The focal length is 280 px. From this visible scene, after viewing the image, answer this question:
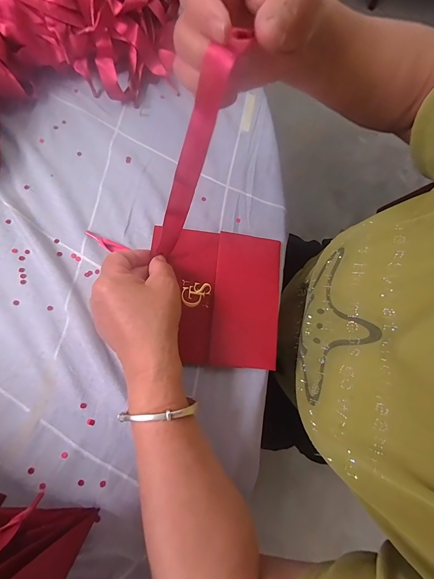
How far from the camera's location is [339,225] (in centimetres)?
131.8

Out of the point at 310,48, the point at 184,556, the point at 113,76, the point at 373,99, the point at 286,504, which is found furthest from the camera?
the point at 286,504

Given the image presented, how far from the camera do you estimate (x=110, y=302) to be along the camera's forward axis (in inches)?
8.75

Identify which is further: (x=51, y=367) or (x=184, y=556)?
(x=51, y=367)

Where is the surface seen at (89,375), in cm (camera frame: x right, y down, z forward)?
(-12.6, 8.5, 27.8)

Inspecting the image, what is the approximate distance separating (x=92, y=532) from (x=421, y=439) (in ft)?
0.91

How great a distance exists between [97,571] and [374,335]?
0.31 meters

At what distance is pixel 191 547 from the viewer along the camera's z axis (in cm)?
18.9

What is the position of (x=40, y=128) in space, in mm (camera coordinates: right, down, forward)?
(-217, -199, 347)

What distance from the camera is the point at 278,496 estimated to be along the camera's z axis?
1.01 metres

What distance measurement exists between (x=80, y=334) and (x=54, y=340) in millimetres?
27

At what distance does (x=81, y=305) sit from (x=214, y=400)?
16.6 centimetres

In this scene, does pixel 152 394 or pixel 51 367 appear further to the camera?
pixel 51 367

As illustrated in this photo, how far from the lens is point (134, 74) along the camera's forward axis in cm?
35.5

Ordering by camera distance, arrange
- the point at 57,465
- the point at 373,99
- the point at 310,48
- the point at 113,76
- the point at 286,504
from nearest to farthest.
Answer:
the point at 310,48, the point at 57,465, the point at 373,99, the point at 113,76, the point at 286,504

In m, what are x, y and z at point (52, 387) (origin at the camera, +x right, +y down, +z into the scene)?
(-0.159, 0.095, 0.273)

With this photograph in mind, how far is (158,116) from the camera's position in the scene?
1.165 feet

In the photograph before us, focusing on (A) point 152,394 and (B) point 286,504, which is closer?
(A) point 152,394

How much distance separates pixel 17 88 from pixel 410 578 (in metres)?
0.57

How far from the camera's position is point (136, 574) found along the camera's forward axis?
0.24m

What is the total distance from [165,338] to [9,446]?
7.62 inches

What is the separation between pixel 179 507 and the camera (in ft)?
0.65

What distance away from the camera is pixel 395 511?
0.628 ft
